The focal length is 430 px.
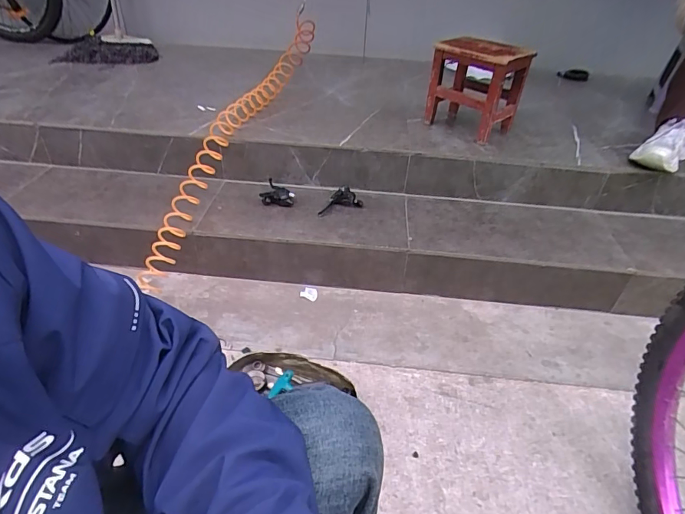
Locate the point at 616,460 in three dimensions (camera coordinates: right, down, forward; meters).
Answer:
(0.542, 0.404, 0.863)

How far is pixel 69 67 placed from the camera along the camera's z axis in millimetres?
1899

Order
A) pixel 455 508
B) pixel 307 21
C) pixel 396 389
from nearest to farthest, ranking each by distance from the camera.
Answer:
pixel 455 508, pixel 396 389, pixel 307 21

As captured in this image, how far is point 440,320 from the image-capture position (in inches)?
45.47

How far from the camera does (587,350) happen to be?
3.522 feet

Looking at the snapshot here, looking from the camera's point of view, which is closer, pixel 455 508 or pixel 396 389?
pixel 455 508

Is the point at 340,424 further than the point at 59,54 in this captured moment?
No

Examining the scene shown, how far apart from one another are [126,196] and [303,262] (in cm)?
62.9

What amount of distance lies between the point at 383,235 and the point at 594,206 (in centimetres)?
60.3

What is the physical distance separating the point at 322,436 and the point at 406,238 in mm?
875

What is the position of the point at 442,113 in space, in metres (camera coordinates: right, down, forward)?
(0.321, -0.461, 1.382)

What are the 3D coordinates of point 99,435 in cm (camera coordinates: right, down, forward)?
(-16.2, 11.8, 28.1)

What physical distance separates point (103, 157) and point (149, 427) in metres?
1.367

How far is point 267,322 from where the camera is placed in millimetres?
1146

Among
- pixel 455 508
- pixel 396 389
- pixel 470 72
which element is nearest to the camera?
pixel 455 508

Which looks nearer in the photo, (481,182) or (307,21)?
(481,182)

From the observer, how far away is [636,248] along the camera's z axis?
1.135m

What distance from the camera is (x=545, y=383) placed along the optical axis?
99.8cm

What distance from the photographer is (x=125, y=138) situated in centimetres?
138.0

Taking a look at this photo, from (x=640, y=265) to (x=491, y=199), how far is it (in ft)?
1.345

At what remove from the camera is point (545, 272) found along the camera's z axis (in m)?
1.100

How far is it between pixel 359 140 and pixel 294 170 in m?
0.226

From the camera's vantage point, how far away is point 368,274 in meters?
1.201
